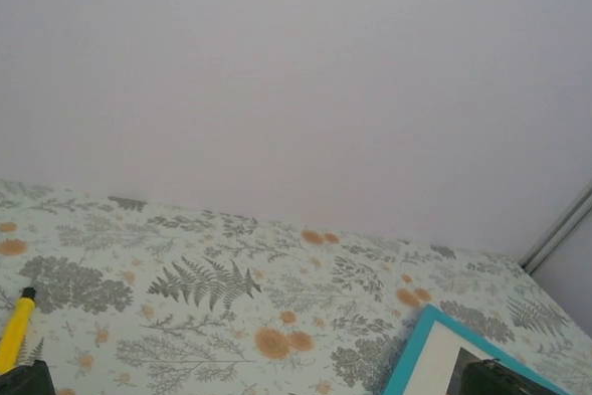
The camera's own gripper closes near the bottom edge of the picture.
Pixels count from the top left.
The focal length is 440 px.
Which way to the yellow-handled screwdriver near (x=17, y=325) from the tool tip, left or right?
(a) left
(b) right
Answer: a
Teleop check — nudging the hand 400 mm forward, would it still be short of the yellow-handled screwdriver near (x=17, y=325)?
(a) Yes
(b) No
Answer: b
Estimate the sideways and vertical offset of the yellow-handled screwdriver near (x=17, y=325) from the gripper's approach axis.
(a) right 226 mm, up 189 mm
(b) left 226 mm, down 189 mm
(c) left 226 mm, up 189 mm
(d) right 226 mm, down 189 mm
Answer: b
